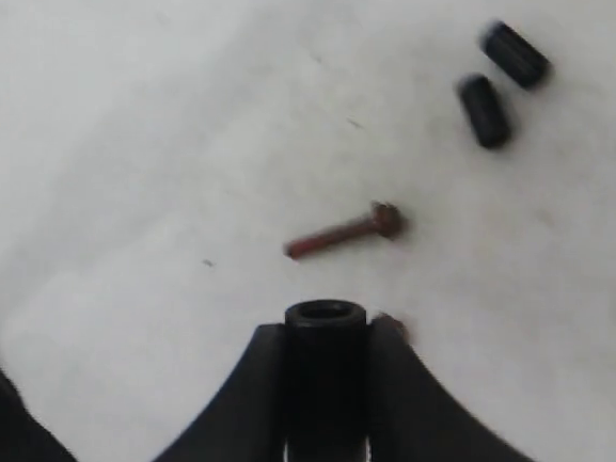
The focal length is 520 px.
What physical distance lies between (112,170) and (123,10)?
157 mm

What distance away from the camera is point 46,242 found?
443 millimetres

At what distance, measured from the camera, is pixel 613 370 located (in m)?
0.223

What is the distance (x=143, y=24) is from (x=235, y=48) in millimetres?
116

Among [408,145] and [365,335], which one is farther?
[408,145]

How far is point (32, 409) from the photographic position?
0.398m

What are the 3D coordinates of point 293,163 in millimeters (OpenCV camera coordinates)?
(-10, -43, 335)

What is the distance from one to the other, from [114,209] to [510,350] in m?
0.303

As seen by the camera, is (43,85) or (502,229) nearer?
(502,229)

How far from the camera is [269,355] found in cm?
9.8

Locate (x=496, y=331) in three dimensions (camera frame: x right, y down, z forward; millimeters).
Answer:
(89, 47, 250)

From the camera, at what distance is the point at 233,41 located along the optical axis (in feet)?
1.279

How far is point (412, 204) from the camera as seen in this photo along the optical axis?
0.287 m

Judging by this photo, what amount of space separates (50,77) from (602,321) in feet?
1.636

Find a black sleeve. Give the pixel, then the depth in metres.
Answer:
(325, 386), 0.104 metres

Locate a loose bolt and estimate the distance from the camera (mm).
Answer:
(344,233), 295 mm

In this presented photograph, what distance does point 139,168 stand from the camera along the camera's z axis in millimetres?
409

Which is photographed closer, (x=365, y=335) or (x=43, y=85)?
(x=365, y=335)

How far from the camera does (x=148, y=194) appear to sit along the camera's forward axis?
0.396 m
